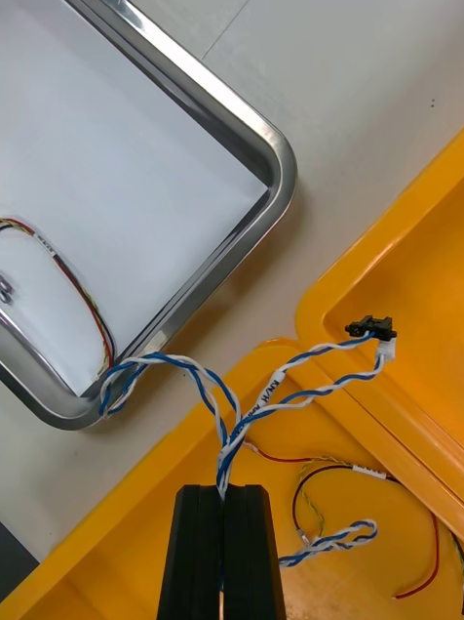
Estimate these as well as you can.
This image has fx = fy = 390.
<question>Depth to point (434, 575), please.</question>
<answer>271 millimetres</answer>
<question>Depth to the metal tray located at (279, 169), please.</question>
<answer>240 millimetres</answer>
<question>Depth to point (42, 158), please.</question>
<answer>287 millimetres</answer>
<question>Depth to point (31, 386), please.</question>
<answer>282 millimetres</answer>
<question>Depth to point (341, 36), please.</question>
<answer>252 millimetres</answer>
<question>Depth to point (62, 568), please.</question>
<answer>243 millimetres</answer>
